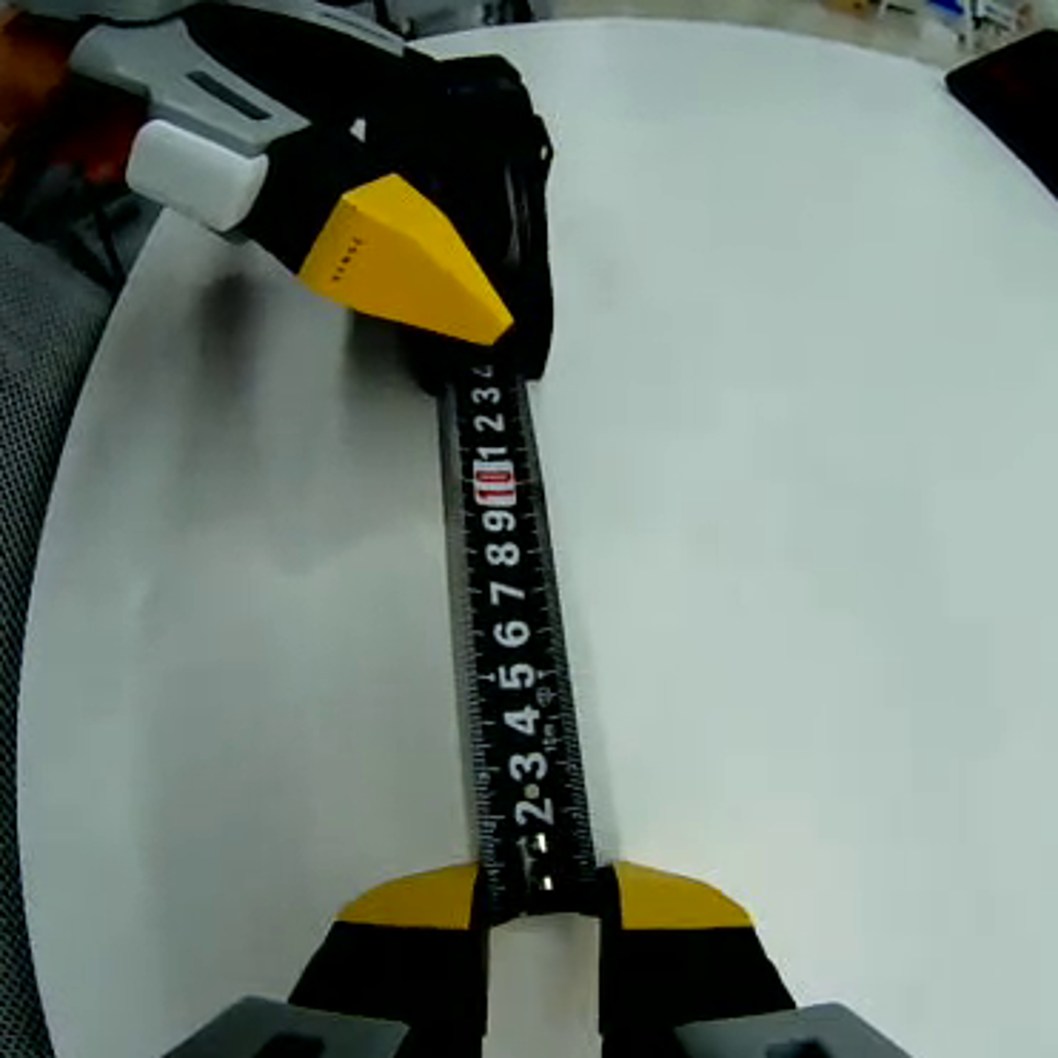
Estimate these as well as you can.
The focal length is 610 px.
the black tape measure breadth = 2.2 cm
